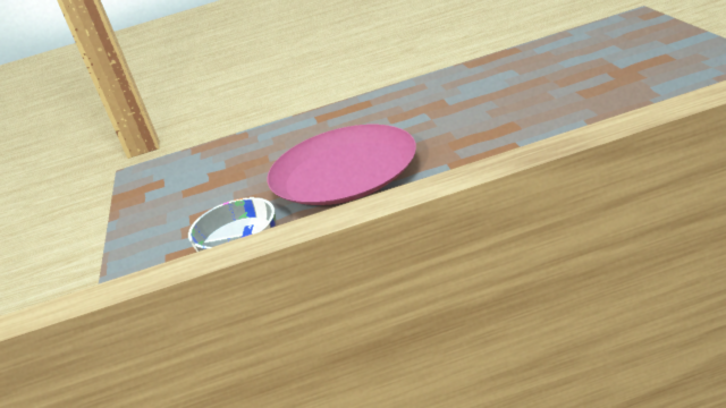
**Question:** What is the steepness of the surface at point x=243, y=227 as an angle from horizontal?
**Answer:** about 0°

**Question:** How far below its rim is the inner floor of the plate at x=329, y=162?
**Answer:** about 1.8 cm

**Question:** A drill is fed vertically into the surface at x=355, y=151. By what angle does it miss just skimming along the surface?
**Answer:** about 90°

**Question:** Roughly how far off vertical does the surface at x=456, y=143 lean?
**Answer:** about 90°

